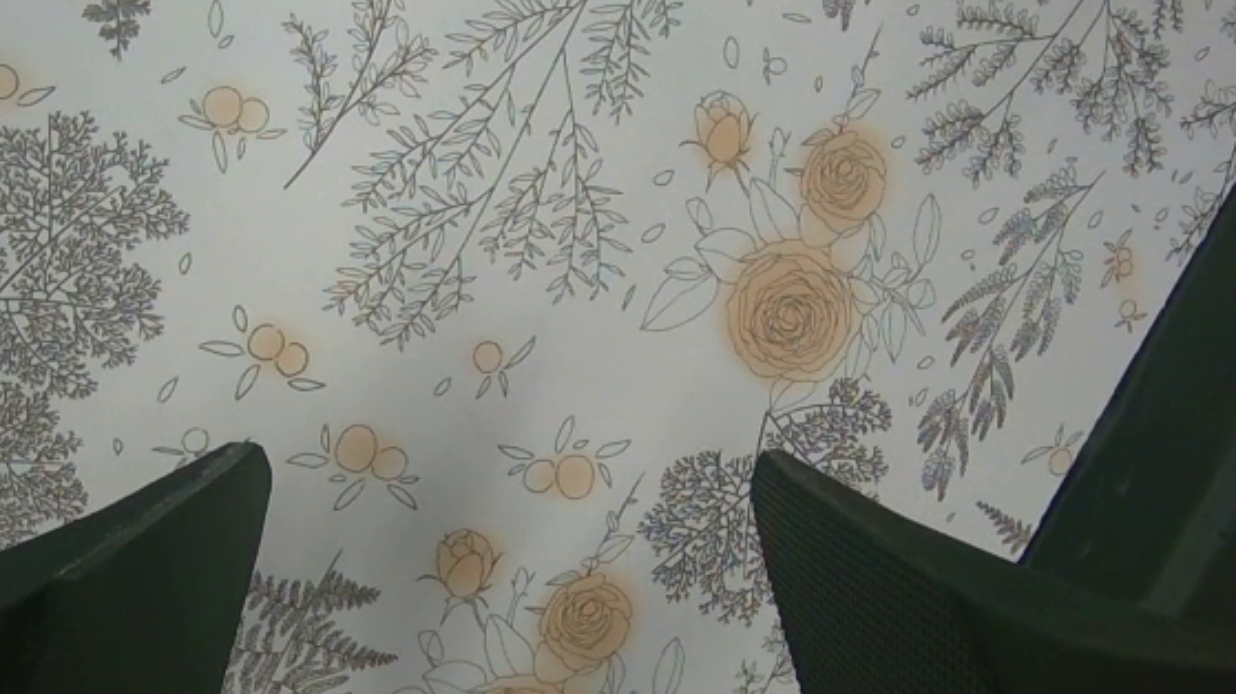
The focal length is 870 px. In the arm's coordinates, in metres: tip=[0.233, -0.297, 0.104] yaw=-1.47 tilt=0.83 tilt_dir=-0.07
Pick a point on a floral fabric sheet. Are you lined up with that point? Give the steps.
Floral fabric sheet: pixel (520, 175)
Going straight down, the gripper lands at: (447, 407)
Error right in the image ~ 0.018 m
Error up in the image ~ 0.062 m
Image right, in the arm's axes = (cos(yaw), sin(yaw)) = (cos(-1.47), sin(-1.47)) = (0.101, -0.995)
Image up, in the arm's axes = (-sin(yaw), cos(yaw)) = (0.995, 0.101)
Move = error right * image right + error up * image up = 0.018 * (0.101, -0.995) + 0.062 * (0.995, 0.101) = (0.064, -0.012) m
Goal = tip + move = (0.233, -0.297) + (0.064, -0.012) = (0.297, -0.309) m
Distance to move = sqrt(0.064**2 + (-0.012)**2) = 0.065 m
Lined up (within 0.02 m)? 0.065 >= 0.02, so no
